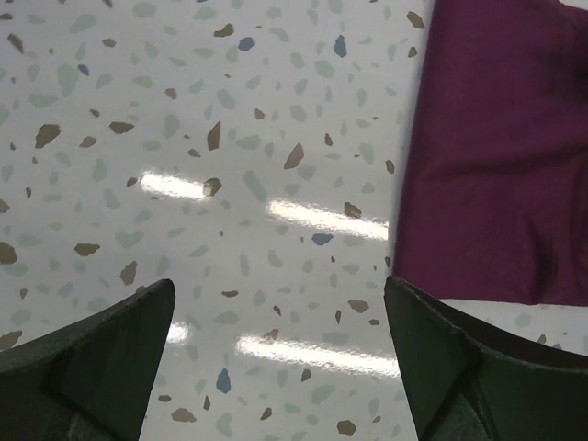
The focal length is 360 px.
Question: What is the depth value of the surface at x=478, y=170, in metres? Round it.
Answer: 0.33 m

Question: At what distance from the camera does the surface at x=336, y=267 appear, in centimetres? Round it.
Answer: 33 cm

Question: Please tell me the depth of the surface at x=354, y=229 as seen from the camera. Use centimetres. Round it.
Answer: 34 cm

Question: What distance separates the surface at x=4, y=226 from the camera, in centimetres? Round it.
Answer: 29 cm

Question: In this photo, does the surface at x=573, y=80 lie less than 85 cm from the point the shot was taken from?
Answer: Yes

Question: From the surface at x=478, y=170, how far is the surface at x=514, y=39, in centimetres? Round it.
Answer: 14 cm

